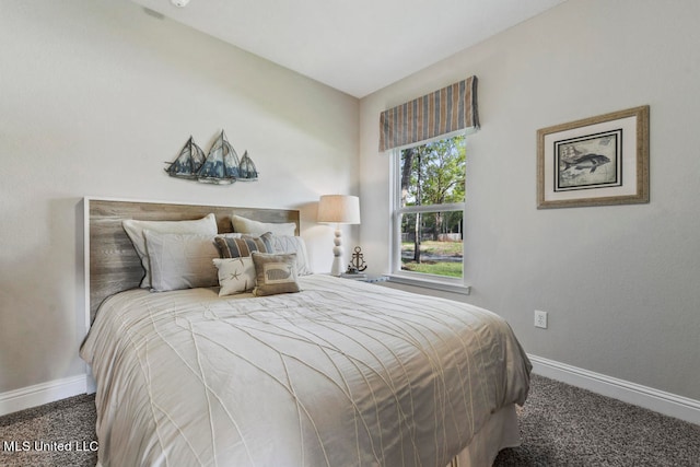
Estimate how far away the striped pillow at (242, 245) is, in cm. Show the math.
Edges: (215, 247), (270, 244)
Actual size ≈ 36.4 cm
Size in pixels = √((270 - 215)² + (247 - 244)²) = 55 px
Focal length ≈ 300 px
Depth = focal length · actual size / size in pixels = 300 · 36.4 / 55 = 198.5 cm
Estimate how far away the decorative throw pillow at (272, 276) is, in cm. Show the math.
Edges: (254, 274), (297, 274)
Actual size ≈ 24.8 cm
Size in pixels = 297 - 254 = 43 px
Depth = focal length · actual size / size in pixels = 300 · 24.8 / 43 = 173.0 cm
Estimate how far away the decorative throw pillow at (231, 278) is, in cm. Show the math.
Edges: (217, 275), (255, 275)
Actual size ≈ 22.4 cm
Size in pixels = 255 - 217 = 38 px
Depth = focal length · actual size / size in pixels = 300 · 22.4 / 38 = 176.8 cm
